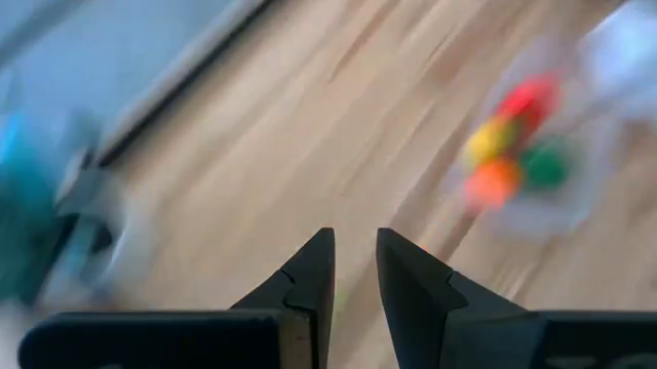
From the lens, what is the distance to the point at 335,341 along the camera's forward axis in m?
0.399

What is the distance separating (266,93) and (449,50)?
10.80 inches

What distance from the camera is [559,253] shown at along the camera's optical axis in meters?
0.418

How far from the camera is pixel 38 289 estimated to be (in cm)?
38.3

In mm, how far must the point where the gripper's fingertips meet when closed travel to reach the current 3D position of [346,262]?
318

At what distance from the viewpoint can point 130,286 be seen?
400mm

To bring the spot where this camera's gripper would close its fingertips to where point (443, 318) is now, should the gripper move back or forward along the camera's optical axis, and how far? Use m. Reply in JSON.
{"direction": "back", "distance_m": 0.050}

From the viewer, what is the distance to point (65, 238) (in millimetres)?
400

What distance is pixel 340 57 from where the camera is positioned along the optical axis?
0.479m

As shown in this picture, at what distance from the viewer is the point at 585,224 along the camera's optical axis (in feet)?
1.405

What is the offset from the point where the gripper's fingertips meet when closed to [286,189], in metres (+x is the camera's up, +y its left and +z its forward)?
(0.017, 0.068, 0.325)

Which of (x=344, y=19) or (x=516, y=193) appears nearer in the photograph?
(x=516, y=193)

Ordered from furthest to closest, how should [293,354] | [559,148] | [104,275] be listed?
[559,148] > [104,275] > [293,354]

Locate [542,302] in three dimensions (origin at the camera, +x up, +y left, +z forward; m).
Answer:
(-0.141, -0.258, 0.402)

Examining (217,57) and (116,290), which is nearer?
(116,290)

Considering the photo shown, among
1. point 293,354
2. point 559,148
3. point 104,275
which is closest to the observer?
point 293,354

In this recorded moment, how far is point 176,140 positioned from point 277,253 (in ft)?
0.675

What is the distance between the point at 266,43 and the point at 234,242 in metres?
0.287

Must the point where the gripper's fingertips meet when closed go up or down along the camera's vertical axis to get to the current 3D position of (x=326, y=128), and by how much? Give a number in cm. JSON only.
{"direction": "up", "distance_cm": 10.0}

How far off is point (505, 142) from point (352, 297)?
0.273 m

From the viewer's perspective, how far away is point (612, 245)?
16.64 inches

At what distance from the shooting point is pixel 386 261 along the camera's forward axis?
3.67 inches

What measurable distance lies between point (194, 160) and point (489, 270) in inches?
15.87

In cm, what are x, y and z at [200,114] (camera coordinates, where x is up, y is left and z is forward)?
(10.1, 17.9, 45.5)

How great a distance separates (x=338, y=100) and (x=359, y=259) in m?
0.218

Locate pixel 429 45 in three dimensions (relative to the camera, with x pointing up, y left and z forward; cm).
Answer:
(21.0, -14.5, 48.8)
